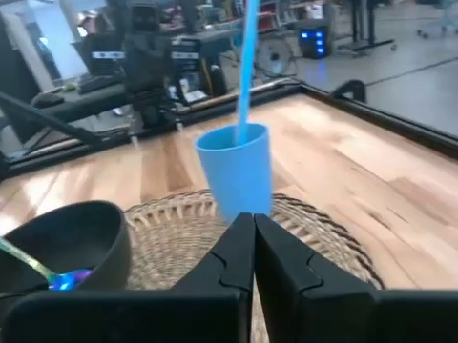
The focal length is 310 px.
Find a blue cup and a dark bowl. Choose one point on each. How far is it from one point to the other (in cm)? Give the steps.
Blue cup: pixel (237, 168), depth ≈ 30.1 cm
Dark bowl: pixel (75, 238), depth ≈ 33.1 cm
Offset in the image plane ≈ 18.8 cm
Depth offset = 33.1 - 30.1 = 3.0 cm
Straight-line distance = sqrt(offset in the image plane^2 + depth offset^2) = sqrt(18.8^2 + 3.0^2) = 19.0 cm
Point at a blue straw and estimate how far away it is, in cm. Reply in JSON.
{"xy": [249, 34], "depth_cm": 20.2}
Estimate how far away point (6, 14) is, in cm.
418.1
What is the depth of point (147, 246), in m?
0.366
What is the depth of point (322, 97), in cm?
68.7
